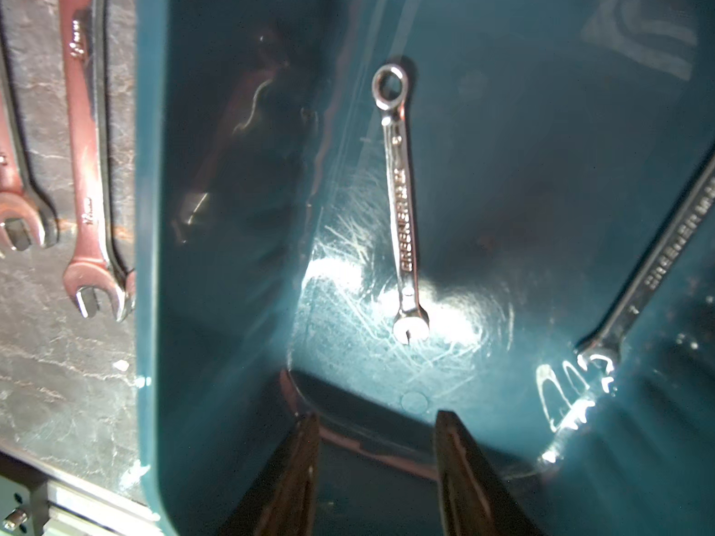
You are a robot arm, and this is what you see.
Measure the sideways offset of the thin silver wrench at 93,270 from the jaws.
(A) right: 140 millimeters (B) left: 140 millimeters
B
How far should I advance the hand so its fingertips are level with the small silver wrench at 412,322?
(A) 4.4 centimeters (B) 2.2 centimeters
A
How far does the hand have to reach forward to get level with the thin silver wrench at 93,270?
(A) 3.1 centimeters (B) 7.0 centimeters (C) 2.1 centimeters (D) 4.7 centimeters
B
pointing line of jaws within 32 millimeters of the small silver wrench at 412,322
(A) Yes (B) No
A
